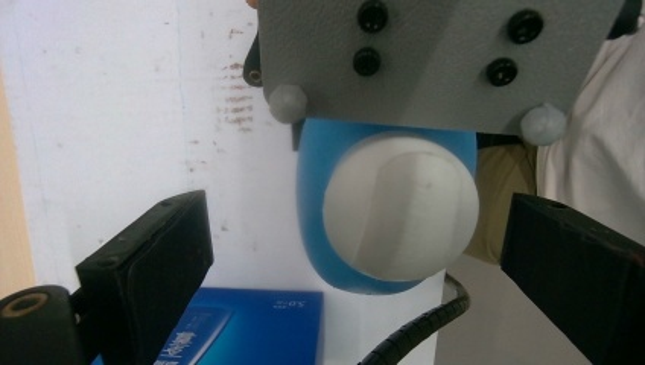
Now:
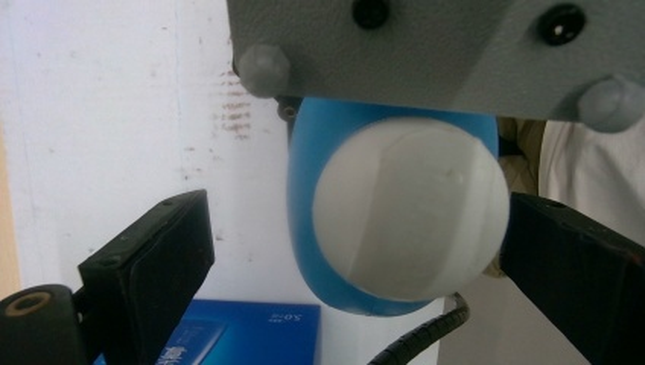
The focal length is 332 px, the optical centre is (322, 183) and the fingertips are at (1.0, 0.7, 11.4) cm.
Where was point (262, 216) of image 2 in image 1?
[265, 207]
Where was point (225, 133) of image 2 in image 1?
[229, 125]
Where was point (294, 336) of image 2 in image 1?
[297, 323]
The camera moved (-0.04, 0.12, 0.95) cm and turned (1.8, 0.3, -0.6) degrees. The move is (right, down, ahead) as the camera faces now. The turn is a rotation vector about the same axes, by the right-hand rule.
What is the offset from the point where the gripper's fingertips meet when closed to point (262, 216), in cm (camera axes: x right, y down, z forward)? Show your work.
Match in image 1: (265, 207)
Lens distortion: small
Corrected for the turn = (265, 207) rotated by (-1.8, -0.3, 0.6) degrees = (263, 217)
Parallax in x = 263 - 262 = 1 px, too small to triangulate
Estimated depth ≈ 36.3 cm
Right of the camera = (x - centre x) · depth / focal length = (262 - 322) · 36.3 / 332 = -6.6 cm
Down from the camera = (y - centre y) · depth / focal length = (216 - 183) · 36.3 / 332 = 3.6 cm
Offset = (right, down, depth) - fingertips = (-6.6, 3.6, 36.3) - (1.0, 0.7, 11.4) = (-7.6, 2.9, 24.9) cm
Between the fingers? no
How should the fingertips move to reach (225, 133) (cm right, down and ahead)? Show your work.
Match in image 1: (229, 125)
Lens distortion: small
Corrected for the turn = (229, 125) rotated by (-1.8, -0.3, 0.6) degrees = (228, 135)
Parallax in x = 228 - 225 = 3 px, too small to triangulate
Estimated depth ≈ 35.1 cm
Right of the camera = (x - centre x) · depth / focal length = (225 - 322) · 35.1 / 332 = -10.3 cm
Down from the camera = (y - centre y) · depth / focal length = (133 - 183) · 35.1 / 332 = -5.3 cm
Offset = (right, down, depth) - fingertips = (-10.3, -5.3, 35.1) - (1.0, 0.7, 11.4) = (-11.3, -6.0, 23.7) cm
Between the fingers? no
